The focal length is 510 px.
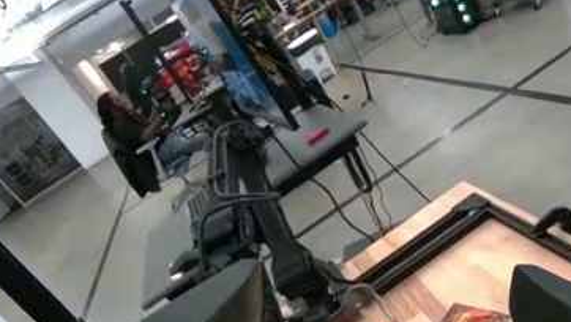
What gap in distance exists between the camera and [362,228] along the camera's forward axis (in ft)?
9.636

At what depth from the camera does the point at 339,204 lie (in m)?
3.338

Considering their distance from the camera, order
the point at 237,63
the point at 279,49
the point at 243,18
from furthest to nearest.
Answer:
the point at 279,49 → the point at 243,18 → the point at 237,63

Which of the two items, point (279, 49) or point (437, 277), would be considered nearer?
point (437, 277)

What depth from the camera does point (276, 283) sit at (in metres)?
0.916

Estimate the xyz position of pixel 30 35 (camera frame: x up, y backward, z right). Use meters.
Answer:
(1.122, -4.985, -2.283)

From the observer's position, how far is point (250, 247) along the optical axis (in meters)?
0.743

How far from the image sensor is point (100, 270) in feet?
14.446

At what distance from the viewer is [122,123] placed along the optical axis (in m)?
3.991

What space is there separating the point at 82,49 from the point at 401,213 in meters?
3.839

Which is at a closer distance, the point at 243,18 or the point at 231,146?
the point at 231,146

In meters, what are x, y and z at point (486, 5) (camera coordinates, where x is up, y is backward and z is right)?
(1.545, -5.017, 2.006)

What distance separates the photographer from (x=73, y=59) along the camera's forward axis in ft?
17.393

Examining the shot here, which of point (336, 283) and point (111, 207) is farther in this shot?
point (111, 207)

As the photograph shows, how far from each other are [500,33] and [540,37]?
582mm

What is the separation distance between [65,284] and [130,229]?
0.747 metres

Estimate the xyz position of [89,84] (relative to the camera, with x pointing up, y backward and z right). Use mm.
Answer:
(748, -5389, -1929)

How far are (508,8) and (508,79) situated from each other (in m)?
1.661

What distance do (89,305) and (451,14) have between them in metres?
4.240

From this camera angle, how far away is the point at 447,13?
517.9 centimetres

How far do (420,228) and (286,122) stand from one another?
42.8 cm

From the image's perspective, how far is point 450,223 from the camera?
100.0 cm

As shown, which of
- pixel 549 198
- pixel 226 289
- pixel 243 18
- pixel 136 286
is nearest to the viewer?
pixel 226 289
